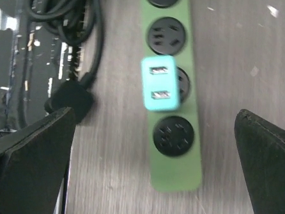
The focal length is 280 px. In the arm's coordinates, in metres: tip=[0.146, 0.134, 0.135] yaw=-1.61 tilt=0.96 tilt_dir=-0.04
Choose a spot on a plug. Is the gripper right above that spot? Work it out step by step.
Plug: pixel (159, 83)
Going straight down, the gripper lands at: (152, 112)
Gap right in the picture: about 0.005 m
Gap up in the picture: about 0.021 m
Picture right, in the arm's axes = (cos(yaw), sin(yaw)) = (cos(-1.61), sin(-1.61)) = (-0.039, -0.999)
Picture up, in the arm's axes = (-sin(yaw), cos(yaw)) = (0.999, -0.039)
Move = gap right * picture right + gap up * picture up = 0.005 * (-0.039, -0.999) + 0.021 * (0.999, -0.039) = (0.021, -0.006) m
Goal = tip + move = (0.146, 0.134) + (0.021, -0.006) = (0.167, 0.128) m
Length of the move = sqrt(0.021^2 + (-0.006)^2) = 0.022 m
Lined up (within 0.02 m)? 0.022 >= 0.02, so no
